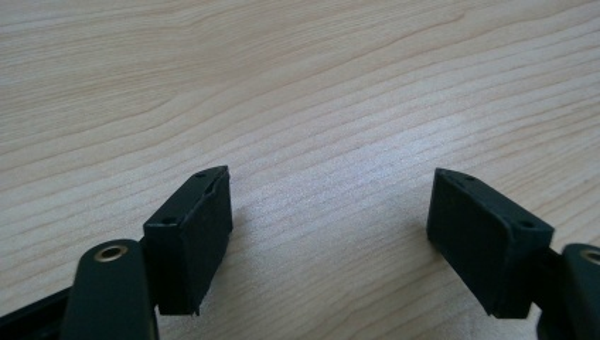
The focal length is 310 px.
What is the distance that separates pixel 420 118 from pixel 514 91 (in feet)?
0.16

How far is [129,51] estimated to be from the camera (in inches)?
5.87

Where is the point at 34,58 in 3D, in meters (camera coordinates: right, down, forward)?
(-0.127, -0.054, 0.146)

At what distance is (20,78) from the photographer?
0.14 meters

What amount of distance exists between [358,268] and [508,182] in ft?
0.22

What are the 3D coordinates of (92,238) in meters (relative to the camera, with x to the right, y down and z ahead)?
(-0.070, 0.023, 0.103)

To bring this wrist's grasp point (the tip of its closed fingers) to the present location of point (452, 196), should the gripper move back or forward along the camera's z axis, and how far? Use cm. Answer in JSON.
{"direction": "back", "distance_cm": 3.3}

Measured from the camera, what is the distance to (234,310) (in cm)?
9.2

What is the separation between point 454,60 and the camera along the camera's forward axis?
14.6 centimetres

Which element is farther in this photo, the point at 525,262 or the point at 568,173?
the point at 568,173

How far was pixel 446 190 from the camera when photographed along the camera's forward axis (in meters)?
0.08

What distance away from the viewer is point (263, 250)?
10.1cm

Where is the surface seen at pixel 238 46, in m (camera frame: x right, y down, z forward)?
(-0.031, -0.061, 0.151)

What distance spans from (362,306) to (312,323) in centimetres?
1.6

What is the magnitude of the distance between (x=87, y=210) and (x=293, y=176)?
0.07m

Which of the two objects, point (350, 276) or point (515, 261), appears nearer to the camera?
point (515, 261)

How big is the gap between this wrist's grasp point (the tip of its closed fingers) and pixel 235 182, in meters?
0.03

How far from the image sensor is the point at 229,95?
135mm

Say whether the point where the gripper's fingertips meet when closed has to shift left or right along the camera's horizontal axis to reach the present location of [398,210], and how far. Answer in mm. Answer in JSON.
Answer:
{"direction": "right", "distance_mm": 25}

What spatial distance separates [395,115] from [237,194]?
7.3cm

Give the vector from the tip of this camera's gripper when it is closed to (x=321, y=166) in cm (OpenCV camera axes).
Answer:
(-0.1, -0.9, 0.3)

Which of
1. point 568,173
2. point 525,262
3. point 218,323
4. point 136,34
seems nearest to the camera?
point 525,262

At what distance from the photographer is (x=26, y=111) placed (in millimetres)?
130

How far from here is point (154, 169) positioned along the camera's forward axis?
0.12 m

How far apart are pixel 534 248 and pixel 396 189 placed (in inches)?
2.05

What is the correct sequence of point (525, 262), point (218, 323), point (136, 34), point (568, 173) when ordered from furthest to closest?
point (136, 34) > point (568, 173) > point (218, 323) > point (525, 262)

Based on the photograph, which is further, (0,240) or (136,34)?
(136,34)
